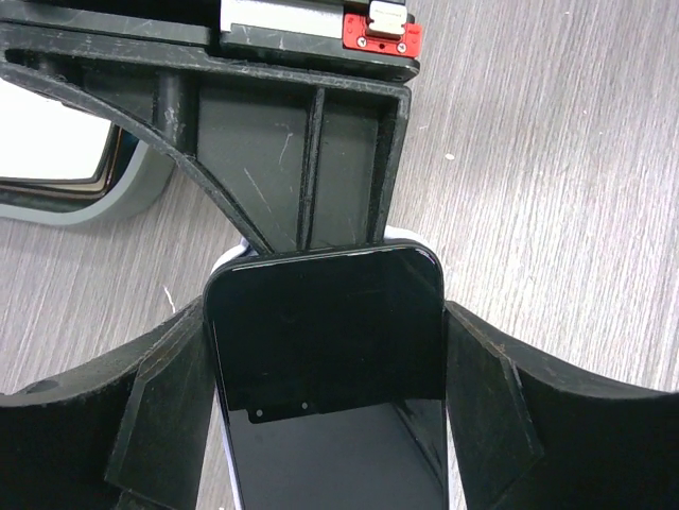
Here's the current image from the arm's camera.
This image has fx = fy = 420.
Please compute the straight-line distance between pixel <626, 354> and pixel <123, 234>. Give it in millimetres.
Straight line: 379mm.
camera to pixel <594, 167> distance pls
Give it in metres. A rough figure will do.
0.28m.
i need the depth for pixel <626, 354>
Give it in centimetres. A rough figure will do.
27cm, roughly.
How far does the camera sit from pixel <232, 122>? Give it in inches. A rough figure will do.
It's roughly 5in from the lens.
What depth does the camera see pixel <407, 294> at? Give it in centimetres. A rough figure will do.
About 13cm.
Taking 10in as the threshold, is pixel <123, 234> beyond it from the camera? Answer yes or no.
yes
